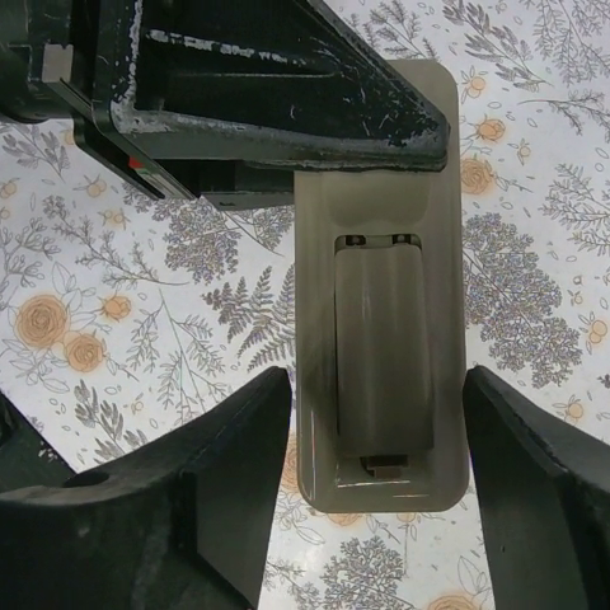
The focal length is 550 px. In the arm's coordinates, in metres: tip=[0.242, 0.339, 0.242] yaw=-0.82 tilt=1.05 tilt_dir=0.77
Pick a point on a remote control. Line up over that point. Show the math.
Remote control: pixel (381, 203)
Spot straight below the gripper: (375, 378)
Gap right in the image ≈ 0.002 m
Gap up in the image ≈ 0.047 m
Image right, in the arm's axes = (cos(yaw), sin(yaw)) = (cos(-0.82), sin(-0.82)) = (0.682, -0.731)
Image up, in the arm's axes = (-sin(yaw), cos(yaw)) = (0.731, 0.682)
Move = gap right × image right + gap up × image up = 0.002 × (0.682, -0.731) + 0.047 × (0.731, 0.682) = (0.036, 0.031) m
Goal = tip + move = (0.242, 0.339) + (0.036, 0.031) = (0.278, 0.370) m
Length of the move = √(0.036² + 0.031²) = 0.048 m
Lined up to begin with (within 0.02 m)? 0.048 ≥ 0.02, so no
